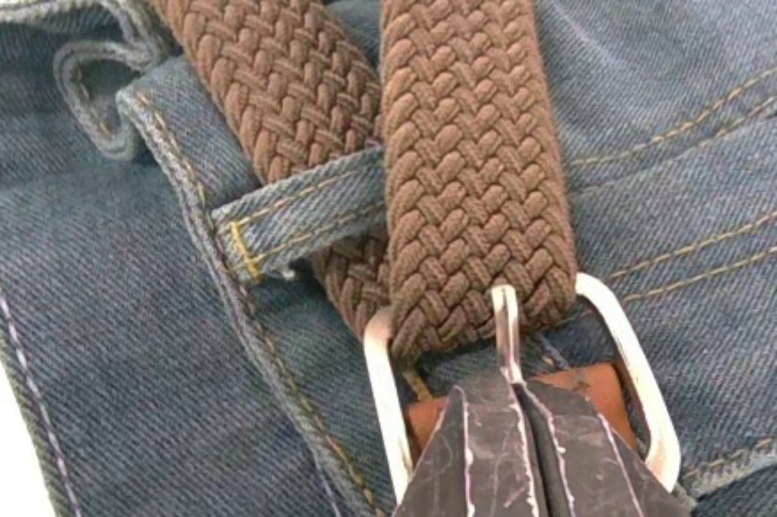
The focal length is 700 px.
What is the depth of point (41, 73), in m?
0.127
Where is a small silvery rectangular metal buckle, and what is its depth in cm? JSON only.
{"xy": [664, 453], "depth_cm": 9.7}
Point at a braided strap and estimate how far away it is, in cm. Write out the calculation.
Pixel: (477, 194)
Edge pixels: (384, 125), (551, 119)
Apparent span = √((551 - 384)² + (125 - 119)²) = 167 px
True span ≈ 2.7 cm
Depth = focal length · true span / apparent span = 700 · 2.7 / 167 = 11.3 cm
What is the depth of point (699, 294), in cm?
11.4
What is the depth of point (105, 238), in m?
0.119
